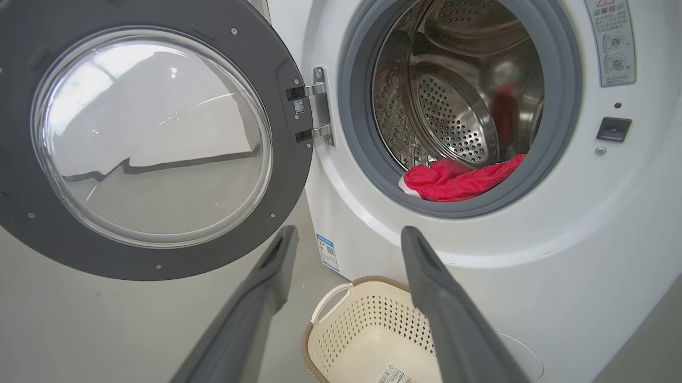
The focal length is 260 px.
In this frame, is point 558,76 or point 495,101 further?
point 495,101

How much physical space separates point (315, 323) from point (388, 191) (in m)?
0.282

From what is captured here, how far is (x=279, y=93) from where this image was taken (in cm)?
43.5

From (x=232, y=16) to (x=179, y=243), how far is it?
361mm

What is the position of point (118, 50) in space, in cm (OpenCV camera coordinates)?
(-27.2, -19.9, 30.6)

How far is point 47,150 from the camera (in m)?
0.299

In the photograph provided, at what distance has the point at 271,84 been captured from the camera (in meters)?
0.421

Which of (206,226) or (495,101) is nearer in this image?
(206,226)

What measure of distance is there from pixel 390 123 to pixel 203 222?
52.1 cm

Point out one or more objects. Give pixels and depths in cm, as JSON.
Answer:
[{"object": "clothes", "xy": [457, 181], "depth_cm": 42.8}, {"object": "basket", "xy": [368, 324], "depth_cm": 60.7}]

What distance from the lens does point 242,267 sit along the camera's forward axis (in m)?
0.857

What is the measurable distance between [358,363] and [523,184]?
0.468 m

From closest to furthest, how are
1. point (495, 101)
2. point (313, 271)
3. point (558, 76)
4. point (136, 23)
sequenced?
point (558, 76)
point (136, 23)
point (495, 101)
point (313, 271)

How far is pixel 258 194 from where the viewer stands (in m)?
0.482

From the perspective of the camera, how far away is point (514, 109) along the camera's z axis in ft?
1.927

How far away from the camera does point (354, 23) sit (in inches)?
14.95

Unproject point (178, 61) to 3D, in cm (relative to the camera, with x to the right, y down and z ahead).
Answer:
(-21.4, -20.1, 33.9)

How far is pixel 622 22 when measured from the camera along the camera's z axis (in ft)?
0.669
